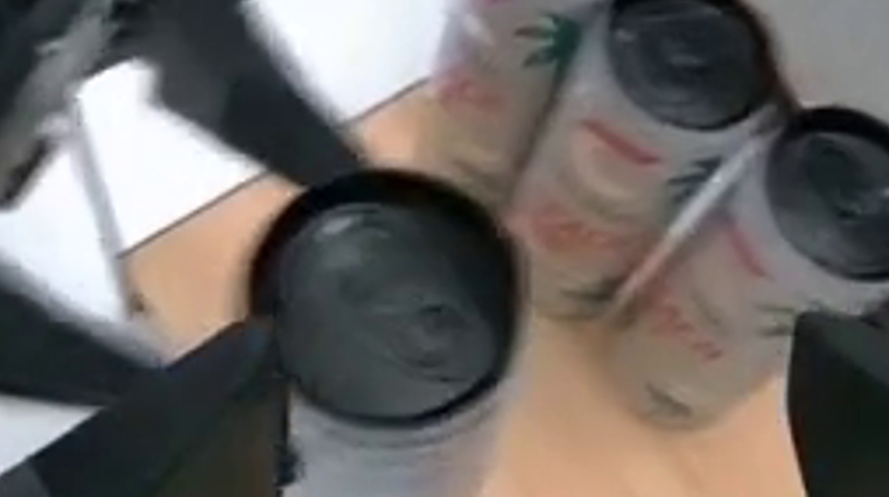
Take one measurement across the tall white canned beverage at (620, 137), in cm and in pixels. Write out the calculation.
Physical size ≈ 5.0 cm
Edges: (565, 89), (688, 198)
Size in pixels = √((688 − 565)² + (198 − 89)²) = 164 px
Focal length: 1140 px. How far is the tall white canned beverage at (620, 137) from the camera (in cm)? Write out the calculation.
Depth = focal length × physical size ÷ size in pixels = 1140 × 5.0 ÷ 164 = 34.8 cm
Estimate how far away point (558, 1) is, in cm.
34.4
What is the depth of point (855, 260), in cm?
30.8
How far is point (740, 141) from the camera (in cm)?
32.6
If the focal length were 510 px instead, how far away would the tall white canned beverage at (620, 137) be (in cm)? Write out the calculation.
Depth = focal length × physical size ÷ size in pixels = 510 × 5.0 ÷ 164 = 15.5 cm
